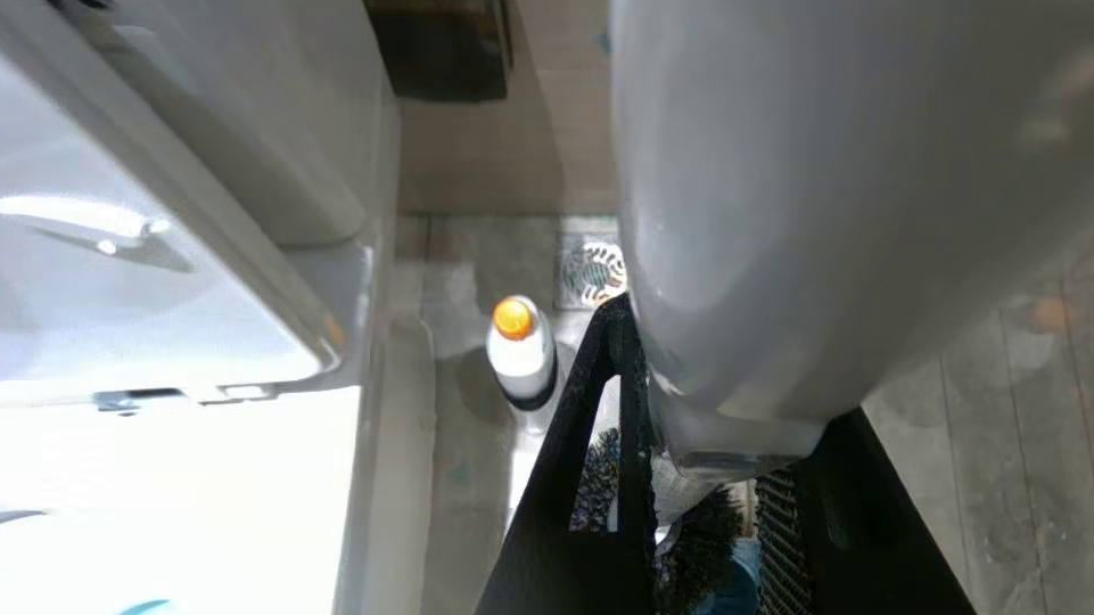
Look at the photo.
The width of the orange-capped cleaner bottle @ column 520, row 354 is 5.9 centimeters.
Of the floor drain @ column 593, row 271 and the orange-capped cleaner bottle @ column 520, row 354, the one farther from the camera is the floor drain.
